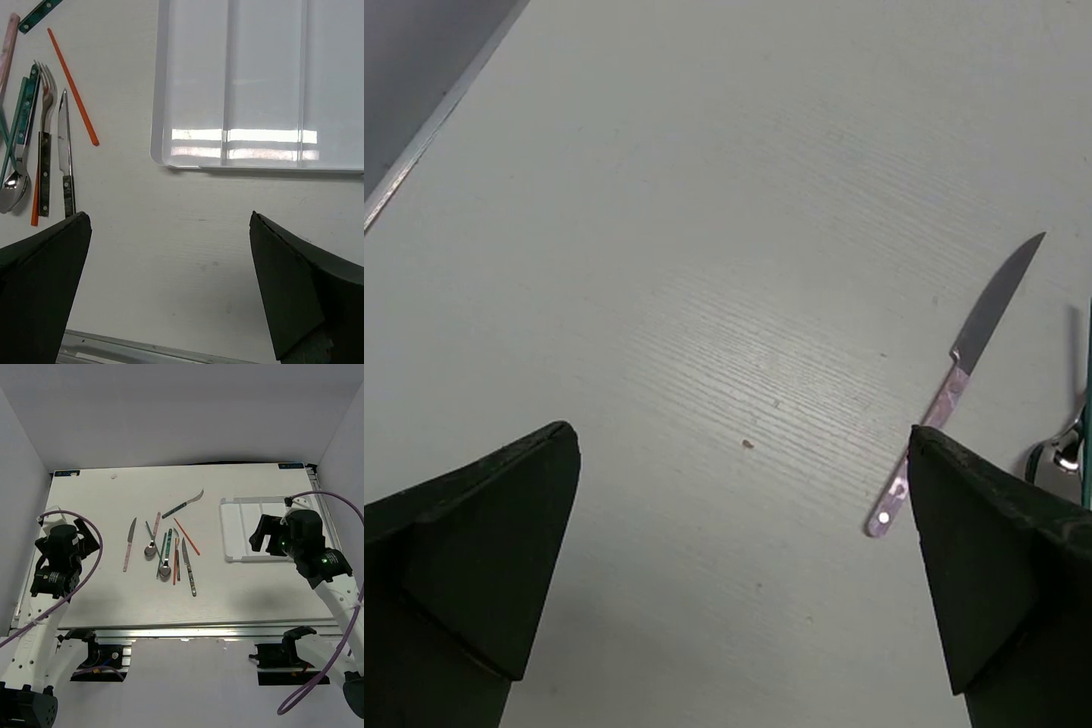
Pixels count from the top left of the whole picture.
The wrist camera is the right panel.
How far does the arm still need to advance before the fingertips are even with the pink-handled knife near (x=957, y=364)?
16.1 cm

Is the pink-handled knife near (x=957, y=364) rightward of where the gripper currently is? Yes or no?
yes

